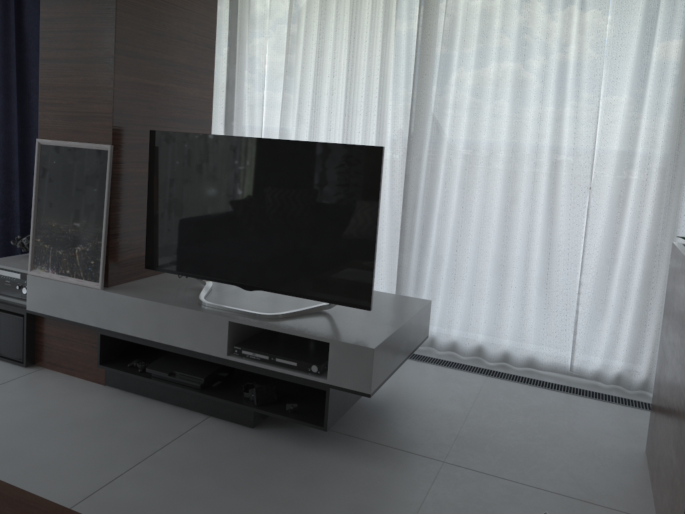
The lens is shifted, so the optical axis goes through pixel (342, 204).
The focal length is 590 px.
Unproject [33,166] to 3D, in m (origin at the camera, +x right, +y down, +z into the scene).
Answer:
(-2.26, -0.27, 4.32)

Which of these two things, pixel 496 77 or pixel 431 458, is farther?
pixel 496 77

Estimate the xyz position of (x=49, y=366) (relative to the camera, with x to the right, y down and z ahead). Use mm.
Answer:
(-1547, 855, 3116)

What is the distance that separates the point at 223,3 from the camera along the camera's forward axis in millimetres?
4315

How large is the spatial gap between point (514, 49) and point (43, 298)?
117 inches

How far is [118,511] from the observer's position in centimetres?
201

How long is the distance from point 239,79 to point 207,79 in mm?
796

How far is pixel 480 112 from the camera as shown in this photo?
3585mm

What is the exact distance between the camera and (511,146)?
11.5ft

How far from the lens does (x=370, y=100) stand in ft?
12.8

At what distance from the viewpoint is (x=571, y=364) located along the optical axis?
3.48m

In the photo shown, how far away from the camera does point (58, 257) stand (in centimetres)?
298

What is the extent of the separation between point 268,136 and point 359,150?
6.02 feet

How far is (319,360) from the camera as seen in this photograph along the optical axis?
2475 millimetres

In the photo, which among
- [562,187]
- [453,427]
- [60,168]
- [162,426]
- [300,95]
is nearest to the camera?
[162,426]

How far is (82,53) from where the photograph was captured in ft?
9.44

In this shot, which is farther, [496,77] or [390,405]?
[496,77]

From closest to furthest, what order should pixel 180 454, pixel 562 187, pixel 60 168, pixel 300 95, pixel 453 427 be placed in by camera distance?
pixel 180 454
pixel 453 427
pixel 60 168
pixel 562 187
pixel 300 95

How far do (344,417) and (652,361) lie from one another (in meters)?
1.82

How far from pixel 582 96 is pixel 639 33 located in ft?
1.44

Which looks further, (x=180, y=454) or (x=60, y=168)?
(x=60, y=168)

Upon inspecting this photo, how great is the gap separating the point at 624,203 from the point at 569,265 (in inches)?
18.4

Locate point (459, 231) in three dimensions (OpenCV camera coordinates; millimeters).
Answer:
(727, 171, 3659)
